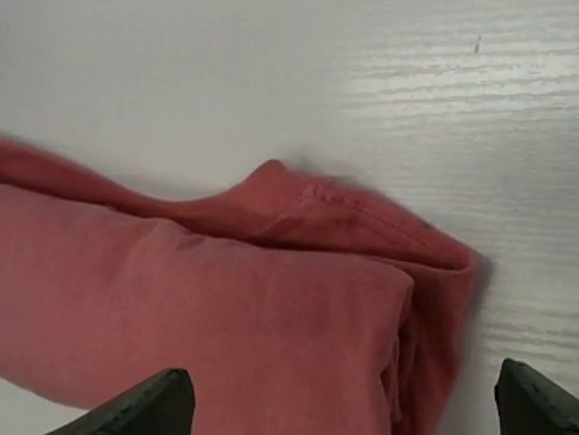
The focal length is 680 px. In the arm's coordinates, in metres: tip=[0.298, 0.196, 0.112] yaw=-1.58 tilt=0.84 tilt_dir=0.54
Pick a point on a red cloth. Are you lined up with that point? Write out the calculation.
Red cloth: pixel (308, 303)
Going straight down, the gripper lands at: (485, 307)
Error right in the image: about -0.043 m
Error up in the image: about 0.004 m
Image right, in the arm's axes = (cos(yaw), sin(yaw)) = (cos(-1.58), sin(-1.58)) = (-0.009, -1.000)
Image up, in the arm's axes = (-sin(yaw), cos(yaw)) = (1.000, -0.009)
Move = error right * image right + error up * image up = -0.043 * (-0.009, -1.000) + 0.004 * (1.000, -0.009) = (0.004, 0.043) m
New position = tip + move = (0.298, 0.196) + (0.004, 0.043) = (0.302, 0.239) m
Distance to move = sqrt(0.004^2 + 0.043^2) = 0.043 m
Lined up (within 0.02 m)? 0.043 >= 0.02, so no
